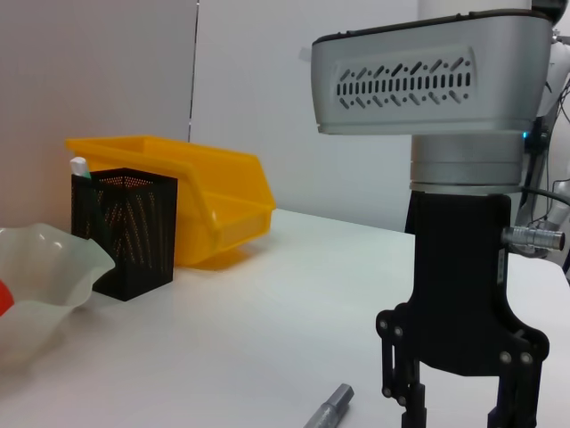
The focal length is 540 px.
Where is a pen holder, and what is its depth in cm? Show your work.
Pixel: (123, 209)
Edge pixels: (72, 233), (174, 236)
Span in pixels = sqrt((174 - 72)**2 + (236 - 233)**2) = 102 px
True span ~ 9.6 cm
Depth = focal length * true span / span in pixels = 540 * 9.6 / 102 = 50.8 cm
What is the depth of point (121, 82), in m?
0.773
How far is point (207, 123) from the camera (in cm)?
96.1
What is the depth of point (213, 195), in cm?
71.5
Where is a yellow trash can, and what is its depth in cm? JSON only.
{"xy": [226, 202], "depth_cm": 70.4}
